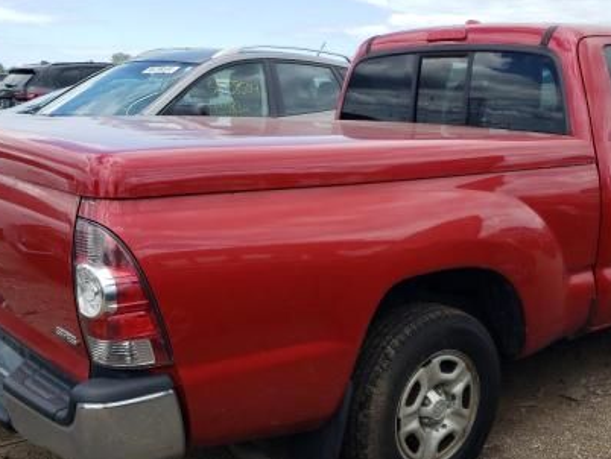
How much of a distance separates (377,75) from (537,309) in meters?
1.93

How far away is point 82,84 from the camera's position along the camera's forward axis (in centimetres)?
679

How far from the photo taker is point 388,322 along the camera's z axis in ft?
9.11

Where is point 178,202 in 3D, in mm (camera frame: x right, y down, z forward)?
(-341, -70, 2182)

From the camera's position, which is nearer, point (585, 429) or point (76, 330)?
point (76, 330)

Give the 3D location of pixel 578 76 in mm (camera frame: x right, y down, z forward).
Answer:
(1214, -681, 3486)

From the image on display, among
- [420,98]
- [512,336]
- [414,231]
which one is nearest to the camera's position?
[414,231]

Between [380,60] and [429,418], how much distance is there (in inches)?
92.4

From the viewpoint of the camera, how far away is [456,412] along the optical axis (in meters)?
2.99

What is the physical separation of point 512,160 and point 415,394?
97cm

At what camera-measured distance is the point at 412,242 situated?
261 centimetres

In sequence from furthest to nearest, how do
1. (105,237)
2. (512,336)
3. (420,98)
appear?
(420,98), (512,336), (105,237)

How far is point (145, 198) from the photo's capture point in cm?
214

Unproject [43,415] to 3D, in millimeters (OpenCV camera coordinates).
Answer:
(-748, 534, 2307)

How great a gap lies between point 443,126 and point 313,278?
5.66 feet

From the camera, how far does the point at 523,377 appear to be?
4.22 metres

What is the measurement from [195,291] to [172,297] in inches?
2.5

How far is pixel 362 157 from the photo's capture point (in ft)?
8.38

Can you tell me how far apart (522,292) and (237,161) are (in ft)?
4.51

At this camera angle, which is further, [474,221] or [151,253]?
[474,221]

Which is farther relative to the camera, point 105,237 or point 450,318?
point 450,318

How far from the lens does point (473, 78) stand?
395 centimetres

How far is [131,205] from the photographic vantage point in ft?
6.97
